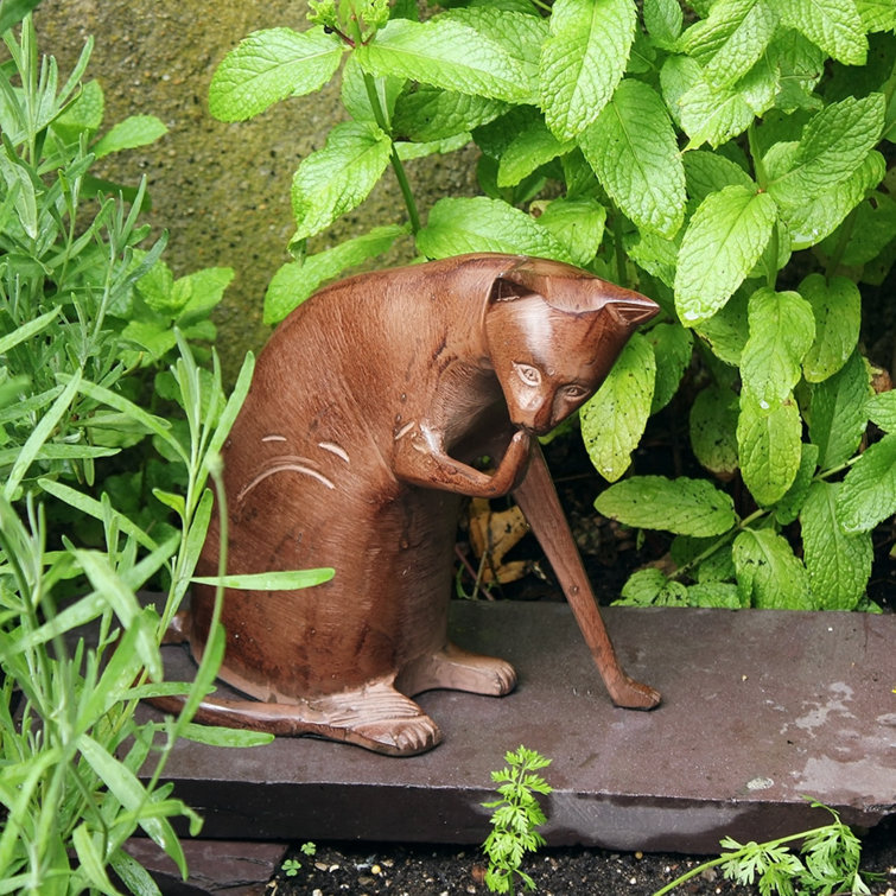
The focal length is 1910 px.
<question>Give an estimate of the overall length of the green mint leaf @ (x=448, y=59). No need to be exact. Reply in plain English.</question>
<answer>Roughly 71 mm at its longest.</answer>
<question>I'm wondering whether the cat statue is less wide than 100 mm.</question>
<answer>No.</answer>
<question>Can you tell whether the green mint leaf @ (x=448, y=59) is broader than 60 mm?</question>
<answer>No.</answer>
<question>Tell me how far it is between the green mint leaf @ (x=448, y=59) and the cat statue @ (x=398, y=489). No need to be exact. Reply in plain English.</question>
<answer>Close to 173 mm.</answer>
